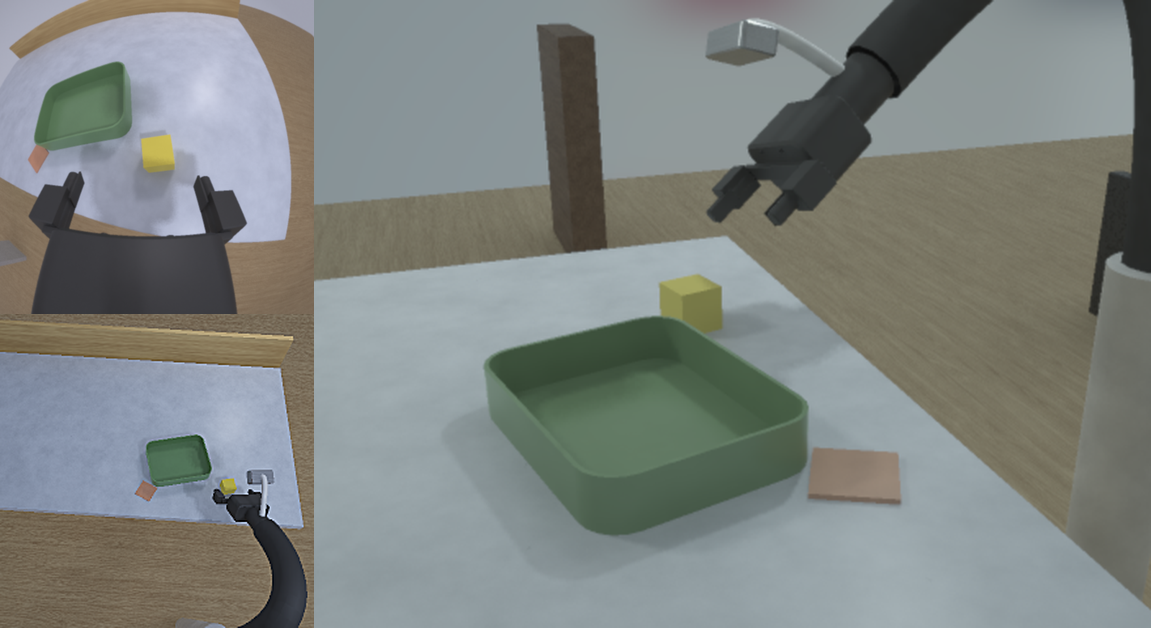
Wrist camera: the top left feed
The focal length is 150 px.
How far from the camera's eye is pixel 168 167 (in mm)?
203

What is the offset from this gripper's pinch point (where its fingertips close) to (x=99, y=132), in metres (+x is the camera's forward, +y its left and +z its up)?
(0.090, 0.073, 0.059)

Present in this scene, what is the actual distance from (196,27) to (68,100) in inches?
16.80

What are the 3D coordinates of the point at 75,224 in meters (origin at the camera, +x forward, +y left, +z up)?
(1.126, 0.726, -0.625)

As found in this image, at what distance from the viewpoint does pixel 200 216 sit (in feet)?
0.664

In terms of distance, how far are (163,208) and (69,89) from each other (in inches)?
13.49

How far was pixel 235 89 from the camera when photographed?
0.252 metres

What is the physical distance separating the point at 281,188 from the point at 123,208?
0.886 ft

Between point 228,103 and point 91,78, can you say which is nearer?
point 228,103

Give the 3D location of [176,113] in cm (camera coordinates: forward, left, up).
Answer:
(25.0, -3.5, 7.5)

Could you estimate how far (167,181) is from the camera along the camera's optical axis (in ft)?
0.728

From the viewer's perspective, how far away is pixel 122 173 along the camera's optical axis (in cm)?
23.3

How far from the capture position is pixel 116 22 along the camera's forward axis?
0.391 m

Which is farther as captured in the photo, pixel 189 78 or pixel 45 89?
pixel 45 89

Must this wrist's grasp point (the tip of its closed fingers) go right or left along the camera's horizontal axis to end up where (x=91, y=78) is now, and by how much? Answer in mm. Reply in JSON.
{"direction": "left", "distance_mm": 128}

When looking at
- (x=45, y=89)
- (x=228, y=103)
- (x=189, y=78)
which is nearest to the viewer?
(x=228, y=103)

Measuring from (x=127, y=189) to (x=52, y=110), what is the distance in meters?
0.278

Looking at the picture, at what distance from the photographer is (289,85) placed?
1254 mm

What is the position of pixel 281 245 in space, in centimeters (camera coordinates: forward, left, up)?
(86.3, -114.6, -77.0)

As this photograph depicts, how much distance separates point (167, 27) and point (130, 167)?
433 millimetres

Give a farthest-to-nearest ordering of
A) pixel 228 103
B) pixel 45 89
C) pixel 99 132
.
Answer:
pixel 45 89 > pixel 228 103 > pixel 99 132

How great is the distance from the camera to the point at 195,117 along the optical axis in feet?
0.801

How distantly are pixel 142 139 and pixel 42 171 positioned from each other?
237 mm

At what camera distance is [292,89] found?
1233mm

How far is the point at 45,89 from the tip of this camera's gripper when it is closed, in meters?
0.439

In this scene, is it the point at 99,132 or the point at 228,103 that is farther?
the point at 228,103
